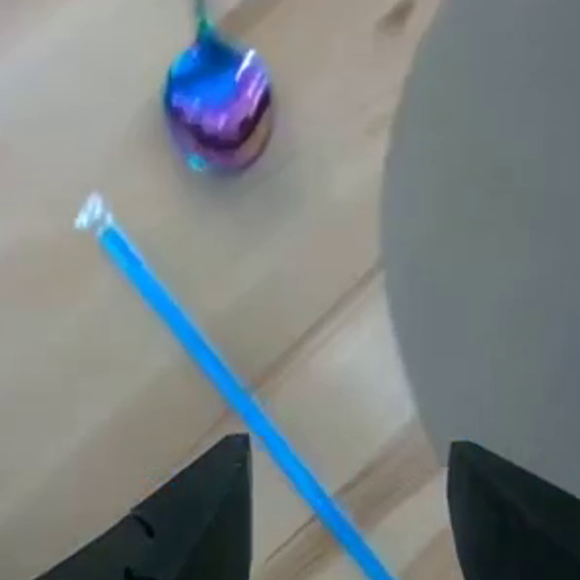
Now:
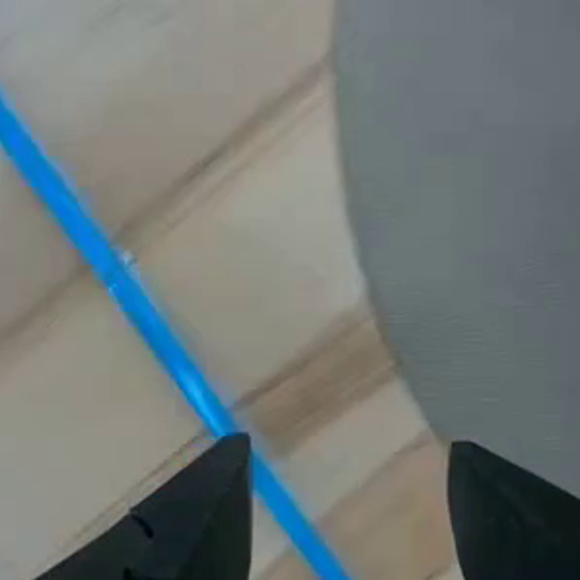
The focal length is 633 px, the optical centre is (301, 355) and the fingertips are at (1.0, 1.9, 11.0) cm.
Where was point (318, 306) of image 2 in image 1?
[385, 425]
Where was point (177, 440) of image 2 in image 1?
[297, 521]
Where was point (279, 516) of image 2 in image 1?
[368, 572]
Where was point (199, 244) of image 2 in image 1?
[305, 388]
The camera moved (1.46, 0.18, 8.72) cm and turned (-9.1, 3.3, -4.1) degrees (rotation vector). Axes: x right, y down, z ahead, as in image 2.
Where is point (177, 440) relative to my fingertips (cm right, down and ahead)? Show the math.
In image 1: (297, 521)
Lens distortion: small
Corrected for the turn = (297, 521) rotated by (9.1, -3.3, 4.1) degrees = (253, 415)
Shift in x = 253 - 177 = 76 px
Pixels from centre = 253 - 301 = -48 px
Depth = (focal length * move right - pixels from centre * move ahead) / shift = (633 * 1.46 - (-48) * 8.72) / 76 = (924.18 - (-418.56)) / 76 = 1342.74 / 76 = 17.7 cm
Right of the camera = (x - centre x) * depth / focal length = (177 - 301) * 17.7 / 633 = -3.5 cm
Down from the camera = (y - centre y) * depth / focal length = (440 - 355) * 17.7 / 633 = 2.4 cm
From the fingertips = (right, down, depth) - fingertips = (-3.5, 2.4, 17.7) - (1.0, 1.9, 11.0) = (-4.5, 0.5, 6.7) cm
If I closed now, would that point be between the fingertips? no
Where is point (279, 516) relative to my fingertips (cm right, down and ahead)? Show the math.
In image 1: (368, 572)
Lens distortion: small
Corrected for the turn = (368, 572) rotated by (9.1, -3.3, 4.1) degrees = (318, 467)
Shift in y = 467 - 516 = -49 px
Pixels from centre = 467 - 355 = 112 px
Depth = (focal length * move down - pixels from centre * move ahead) / shift = (633 * 0.18 - 112 * 8.72) / (-49) = (113.94 - 976.64) / (-49) = -862.7 / (-49) = 17.6 cm
Right of the camera = (x - centre x) * depth / focal length = (279 - 301) * 17.6 / 633 = -0.6 cm
Down from the camera = (y - centre y) * depth / focal length = (516 - 355) * 17.6 / 633 = 4.5 cm
From the fingertips = (right, down, depth) - fingertips = (-0.6, 4.5, 17.6) - (1.0, 1.9, 11.0) = (-1.6, 2.6, 6.6) cm
If I closed now, would that point be between the fingertips? no
